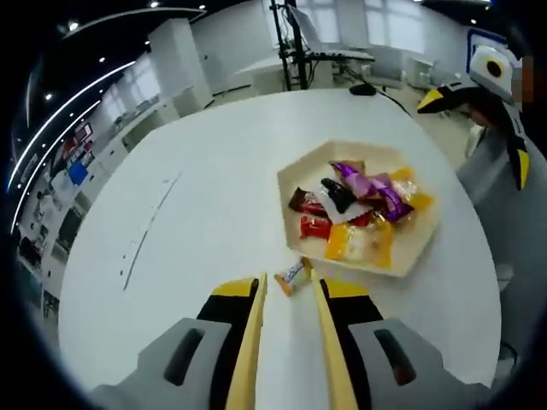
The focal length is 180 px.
the surface at column 346, row 121 observed depth:
14.8 inches.
estimated depth of the surface at column 414, row 159:
10.3 inches.
range to the surface at column 159, row 272:
8.1 inches.
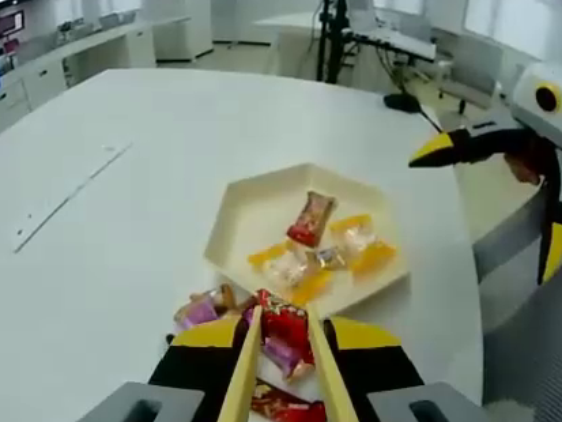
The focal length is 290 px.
the surface at column 104, row 221 observed depth:
13.1 inches.
estimated depth of the surface at column 295, row 319:
5.1 inches.
range to the surface at column 212, row 275:
11.3 inches.
